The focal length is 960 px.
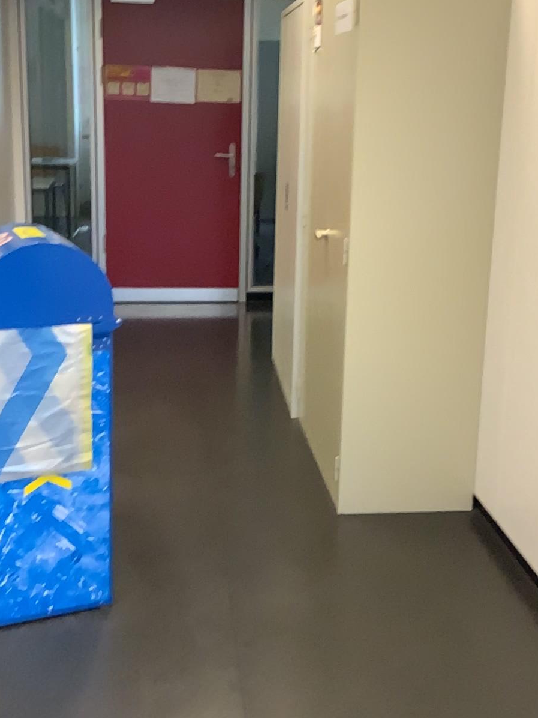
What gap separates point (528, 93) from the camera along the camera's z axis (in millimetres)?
2951

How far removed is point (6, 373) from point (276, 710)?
3.61 ft

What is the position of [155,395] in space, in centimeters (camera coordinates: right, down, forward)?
(-55, 17, 471)

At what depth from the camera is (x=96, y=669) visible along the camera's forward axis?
8.30 feet

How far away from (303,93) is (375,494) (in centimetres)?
186

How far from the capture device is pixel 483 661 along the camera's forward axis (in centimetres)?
261

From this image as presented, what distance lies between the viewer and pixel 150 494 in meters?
3.61

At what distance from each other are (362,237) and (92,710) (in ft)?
5.49

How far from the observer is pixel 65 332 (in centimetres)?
259

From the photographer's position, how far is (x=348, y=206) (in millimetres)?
3181

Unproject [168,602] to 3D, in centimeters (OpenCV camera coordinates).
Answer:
(-29, 71, 286)

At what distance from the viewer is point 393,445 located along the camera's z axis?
3.44m

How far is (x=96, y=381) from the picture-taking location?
2.66 meters

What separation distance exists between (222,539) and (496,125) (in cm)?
167

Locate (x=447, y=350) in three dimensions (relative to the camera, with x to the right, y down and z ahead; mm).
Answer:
(629, -31, 3370)

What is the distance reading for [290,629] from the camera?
8.99 ft

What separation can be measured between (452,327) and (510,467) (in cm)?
51
